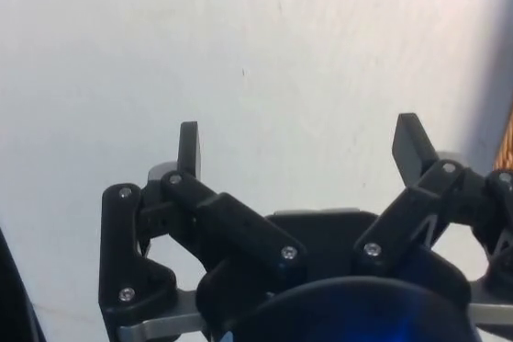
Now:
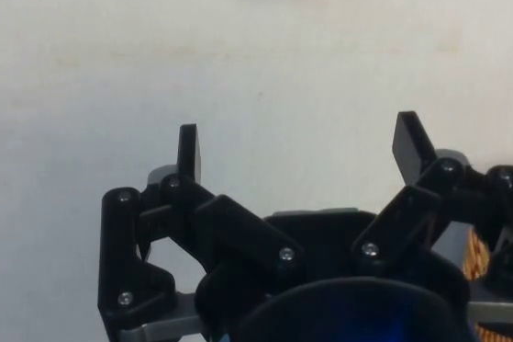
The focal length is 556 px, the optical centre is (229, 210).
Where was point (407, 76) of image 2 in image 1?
out of view
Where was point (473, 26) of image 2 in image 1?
out of view
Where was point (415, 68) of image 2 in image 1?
out of view
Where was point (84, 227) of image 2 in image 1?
out of view
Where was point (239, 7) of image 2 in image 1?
out of view
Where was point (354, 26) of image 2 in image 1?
out of view
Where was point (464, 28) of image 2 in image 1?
out of view
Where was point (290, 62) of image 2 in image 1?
out of view
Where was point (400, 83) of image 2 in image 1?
out of view
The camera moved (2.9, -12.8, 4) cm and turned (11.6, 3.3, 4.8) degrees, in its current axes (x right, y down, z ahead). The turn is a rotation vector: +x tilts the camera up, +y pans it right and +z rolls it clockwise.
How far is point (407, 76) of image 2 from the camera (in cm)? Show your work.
Match in image 1: out of view, so can't triangulate
Depth by eye ≈ 42.7 cm
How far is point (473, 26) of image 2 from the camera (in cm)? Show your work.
Match in image 1: out of view, so can't triangulate
Depth by eye ≈ 41.4 cm
